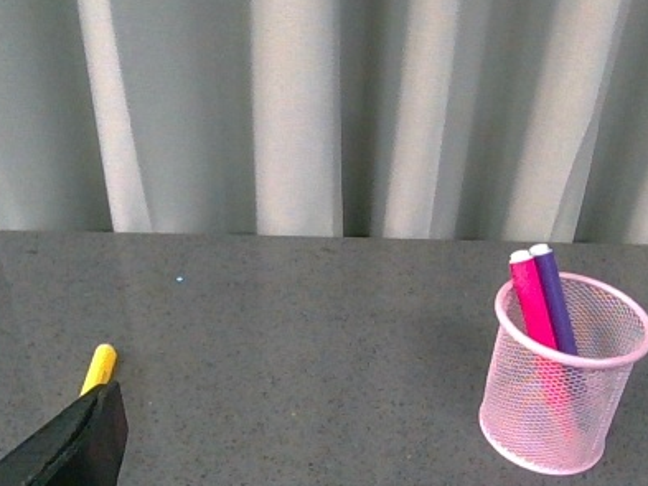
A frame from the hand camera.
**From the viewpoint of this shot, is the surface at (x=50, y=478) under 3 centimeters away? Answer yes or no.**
No.

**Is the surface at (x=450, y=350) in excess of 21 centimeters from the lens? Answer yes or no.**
Yes.

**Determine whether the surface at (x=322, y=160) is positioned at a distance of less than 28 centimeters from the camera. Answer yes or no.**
No.

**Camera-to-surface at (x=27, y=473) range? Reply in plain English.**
The depth is 7.5 centimeters.

